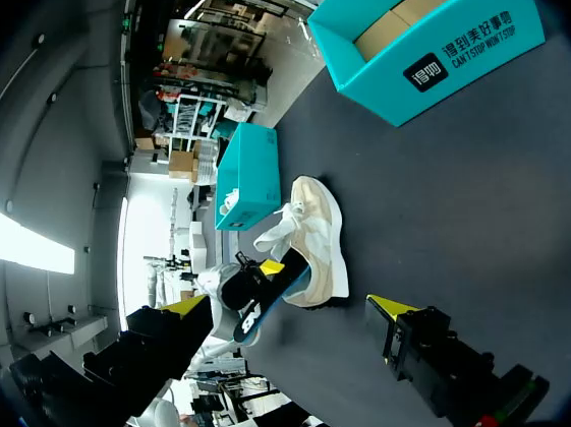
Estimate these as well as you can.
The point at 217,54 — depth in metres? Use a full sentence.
In camera coordinates, the point at 217,54 has a depth of 3.73 meters.
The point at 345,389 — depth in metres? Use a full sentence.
In camera coordinates, the point at 345,389 has a depth of 0.34 meters.
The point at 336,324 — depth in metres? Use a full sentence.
In camera coordinates, the point at 336,324 has a depth of 0.40 meters.
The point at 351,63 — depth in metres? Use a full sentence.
In camera coordinates, the point at 351,63 has a depth of 0.31 meters.
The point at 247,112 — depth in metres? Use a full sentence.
In camera coordinates, the point at 247,112 has a depth of 3.38 meters.
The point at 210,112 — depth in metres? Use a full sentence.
In camera coordinates, the point at 210,112 has a depth of 3.38 meters.
